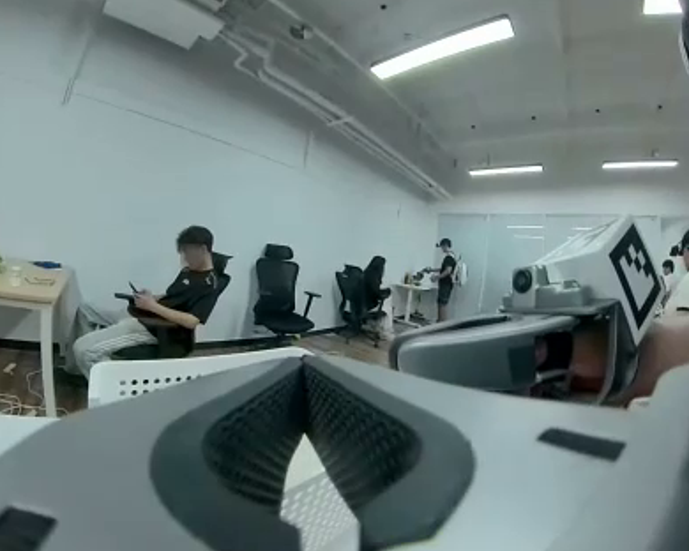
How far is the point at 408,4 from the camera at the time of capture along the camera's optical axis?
183.0 cm

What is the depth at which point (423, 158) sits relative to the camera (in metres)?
4.919

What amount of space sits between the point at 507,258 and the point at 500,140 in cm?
224.5

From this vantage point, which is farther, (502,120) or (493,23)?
(502,120)

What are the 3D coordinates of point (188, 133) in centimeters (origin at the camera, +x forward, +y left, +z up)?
(198.9, 145.1, 130.4)

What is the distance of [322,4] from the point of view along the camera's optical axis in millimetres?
1853

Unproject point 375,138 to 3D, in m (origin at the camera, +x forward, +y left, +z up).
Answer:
(3.213, -0.447, 1.771)

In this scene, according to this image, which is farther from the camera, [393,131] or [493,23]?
[393,131]

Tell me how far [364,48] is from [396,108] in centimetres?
133.9

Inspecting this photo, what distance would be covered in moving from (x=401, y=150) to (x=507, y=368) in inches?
188.92

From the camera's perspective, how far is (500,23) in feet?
4.089

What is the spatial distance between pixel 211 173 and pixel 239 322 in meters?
1.611

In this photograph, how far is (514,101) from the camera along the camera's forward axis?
3.269 meters

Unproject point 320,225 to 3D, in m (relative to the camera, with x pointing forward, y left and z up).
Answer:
(3.492, 0.311, 0.665)

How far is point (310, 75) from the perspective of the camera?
261.9cm

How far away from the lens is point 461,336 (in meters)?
0.146

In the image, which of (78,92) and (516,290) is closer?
(516,290)

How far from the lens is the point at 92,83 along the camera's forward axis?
1228mm

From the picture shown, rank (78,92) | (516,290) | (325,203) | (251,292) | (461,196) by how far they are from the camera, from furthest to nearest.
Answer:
(461,196)
(325,203)
(251,292)
(78,92)
(516,290)

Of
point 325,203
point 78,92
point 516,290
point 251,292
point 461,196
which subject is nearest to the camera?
point 516,290

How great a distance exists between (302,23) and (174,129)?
4.884 ft

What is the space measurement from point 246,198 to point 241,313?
1258mm

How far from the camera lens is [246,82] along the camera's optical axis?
2306 millimetres
